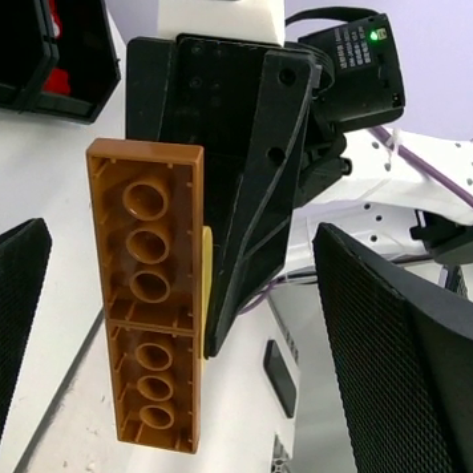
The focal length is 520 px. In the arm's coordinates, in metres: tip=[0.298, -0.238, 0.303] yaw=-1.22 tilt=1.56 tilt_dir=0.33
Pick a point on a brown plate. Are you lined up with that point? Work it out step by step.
Brown plate: at (150, 291)
Going straight down, the gripper lands at: (176, 230)
Error right in the image: about 0.020 m, after correcting for the viewing angle (in raw pixels, the point is left of the landing spot)
Error up in the image: about -0.007 m
Image right, in the arm's axes = (cos(yaw), sin(yaw)) = (cos(-1.22), sin(-1.22)) = (0.344, -0.939)
Image up, in the arm's axes = (-sin(yaw), cos(yaw)) = (0.939, 0.344)
Move = error right * image right + error up * image up = 0.020 * (0.344, -0.939) + (-0.007) * (0.939, 0.344) = (0.000, -0.021) m
Target = tip + move = (0.298, -0.238) + (0.000, -0.021) = (0.298, -0.259) m
Length of the move = sqrt(0.000^2 + (-0.021)^2) = 0.021 m
Lined up (within 0.02 m)? 0.021 >= 0.02, so no
